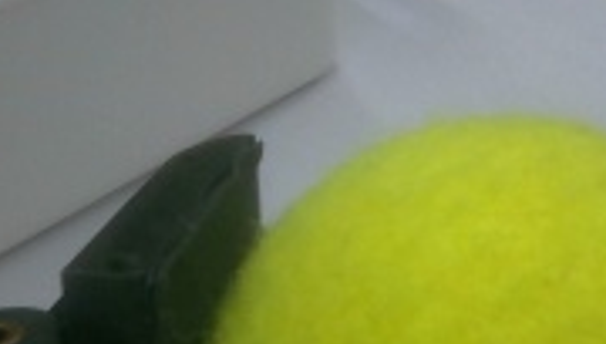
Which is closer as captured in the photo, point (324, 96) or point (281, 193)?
point (281, 193)

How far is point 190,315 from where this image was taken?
0.076m

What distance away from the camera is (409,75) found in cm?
33.1

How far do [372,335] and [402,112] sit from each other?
0.250 m

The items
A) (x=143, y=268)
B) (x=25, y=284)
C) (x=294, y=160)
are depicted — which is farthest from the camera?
(x=294, y=160)

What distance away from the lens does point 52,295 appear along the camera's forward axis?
0.871ft

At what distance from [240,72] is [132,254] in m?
0.228

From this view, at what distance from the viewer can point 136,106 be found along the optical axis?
10.80 inches

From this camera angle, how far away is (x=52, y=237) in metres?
0.284

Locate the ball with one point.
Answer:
(506, 318)

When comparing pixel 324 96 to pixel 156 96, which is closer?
pixel 156 96

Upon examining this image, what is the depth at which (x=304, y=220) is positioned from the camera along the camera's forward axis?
0.083m

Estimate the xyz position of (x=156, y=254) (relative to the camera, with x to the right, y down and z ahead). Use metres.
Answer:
(-0.013, 0.008, 0.073)

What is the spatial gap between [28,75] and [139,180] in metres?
0.067

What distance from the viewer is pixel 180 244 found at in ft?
0.245

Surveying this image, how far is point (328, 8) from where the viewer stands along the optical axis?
307 millimetres

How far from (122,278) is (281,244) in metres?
0.019

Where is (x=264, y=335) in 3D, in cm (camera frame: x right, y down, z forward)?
(-0.4, 1.6, 7.6)
